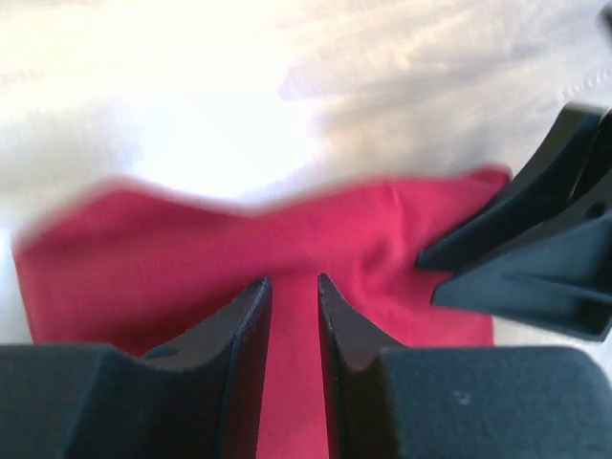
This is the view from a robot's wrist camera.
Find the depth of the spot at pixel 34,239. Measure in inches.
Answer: The camera is 5.2in from the spot at pixel 34,239.
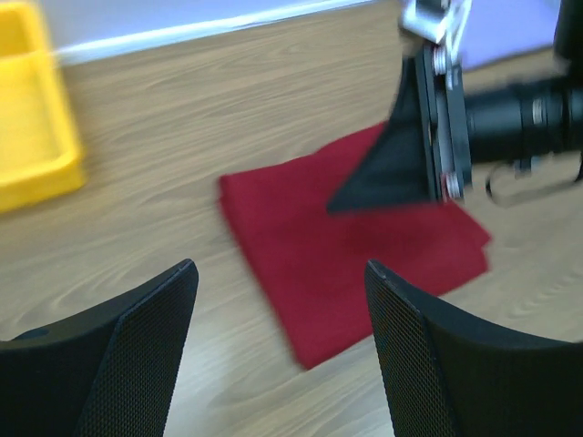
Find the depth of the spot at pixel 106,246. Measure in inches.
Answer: The camera is 14.6in from the spot at pixel 106,246.
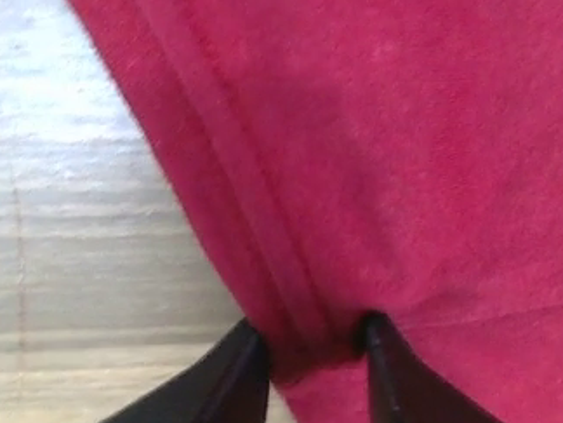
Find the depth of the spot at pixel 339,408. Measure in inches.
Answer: The camera is 6.3in from the spot at pixel 339,408.
